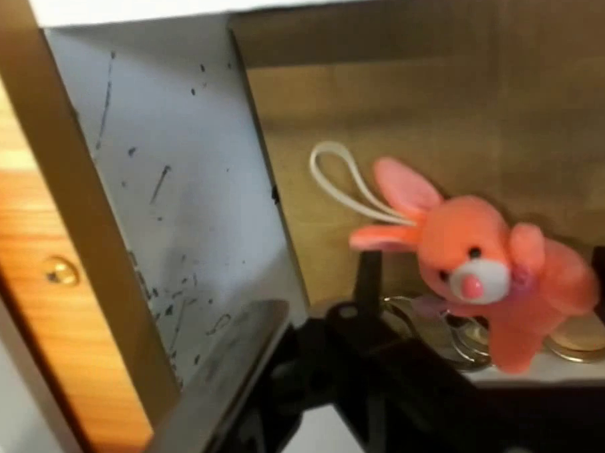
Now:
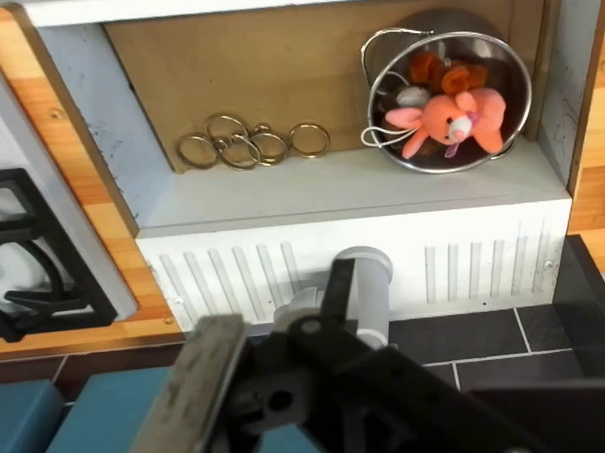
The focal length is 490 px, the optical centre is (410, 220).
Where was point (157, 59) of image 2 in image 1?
[337, 144]
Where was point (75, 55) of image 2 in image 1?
[161, 115]
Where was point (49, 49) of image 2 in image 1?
[74, 93]
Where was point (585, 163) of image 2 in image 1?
out of view
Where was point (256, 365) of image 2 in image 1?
on the gripper
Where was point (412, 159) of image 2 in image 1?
out of view
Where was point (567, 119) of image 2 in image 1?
out of view
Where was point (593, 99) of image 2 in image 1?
out of view
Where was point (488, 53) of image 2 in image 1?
out of view
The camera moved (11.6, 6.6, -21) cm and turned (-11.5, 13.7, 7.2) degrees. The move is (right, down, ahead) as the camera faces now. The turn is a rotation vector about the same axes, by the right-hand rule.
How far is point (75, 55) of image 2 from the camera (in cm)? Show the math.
In image 1: (161, 115)
Lens distortion: small
Corrected for the turn = (161, 115) rotated by (11.5, -13.7, -7.2) degrees = (-58, 25)
Parallax in x = -58 − 75 = -133 px
Pixels from centre = -58 − 410 = -468 px
Depth = (focal length × move right − pixels from centre × move ahead) / parallax = (490 × 11.6 − (-468) × (-21)) / (-133) = (5684 − 9828) / (-133) = -4144 / (-133) = 31.2 cm
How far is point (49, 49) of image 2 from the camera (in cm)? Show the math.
In image 1: (74, 93)
Lens distortion: small
Corrected for the turn = (74, 93) rotated by (11.5, -13.7, -7.2) degrees = (-205, 1)
Parallax in x = -205 − 49 = -254 px
Pixels from centre = -205 − 410 = -615 px
Depth = (focal length × move right − pixels from centre × move ahead) / parallax = (490 × 11.6 − (-615) × (-21)) / (-254) = (5684 − 12915) / (-254) = -7231 / (-254) = 28.5 cm
